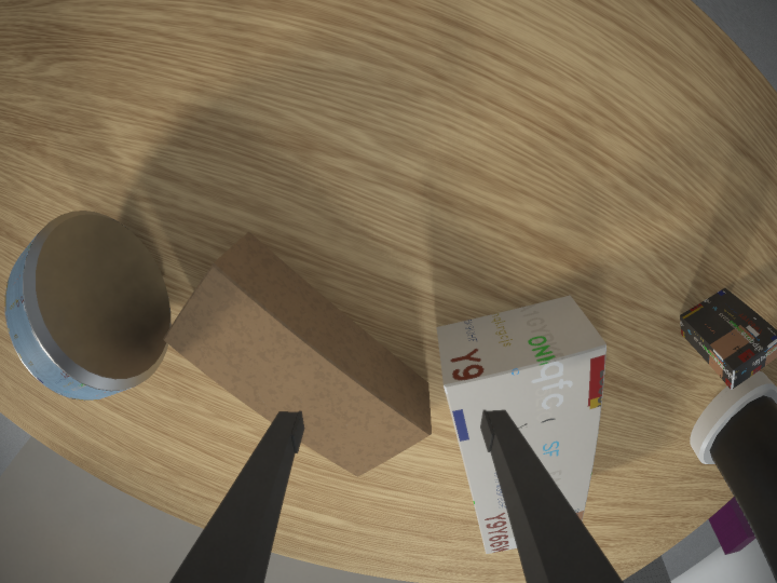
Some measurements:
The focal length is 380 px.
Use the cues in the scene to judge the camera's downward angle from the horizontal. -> 63°
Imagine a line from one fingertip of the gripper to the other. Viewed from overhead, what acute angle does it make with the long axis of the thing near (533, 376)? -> 74°
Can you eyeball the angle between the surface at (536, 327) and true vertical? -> 0°
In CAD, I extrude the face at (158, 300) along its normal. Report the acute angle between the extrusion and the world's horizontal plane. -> 0°
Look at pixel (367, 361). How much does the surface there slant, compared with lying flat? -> 90°
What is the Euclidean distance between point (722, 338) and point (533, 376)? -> 11.8 cm
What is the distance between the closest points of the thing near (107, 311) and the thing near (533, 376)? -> 12.9 cm
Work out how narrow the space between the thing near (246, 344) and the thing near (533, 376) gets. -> 1.2 cm
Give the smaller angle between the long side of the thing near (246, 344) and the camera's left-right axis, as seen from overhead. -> 45°
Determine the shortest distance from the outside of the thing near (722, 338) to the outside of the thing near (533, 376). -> 7.3 cm
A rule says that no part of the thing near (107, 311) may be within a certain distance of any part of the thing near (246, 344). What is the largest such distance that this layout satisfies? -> 0.8 cm
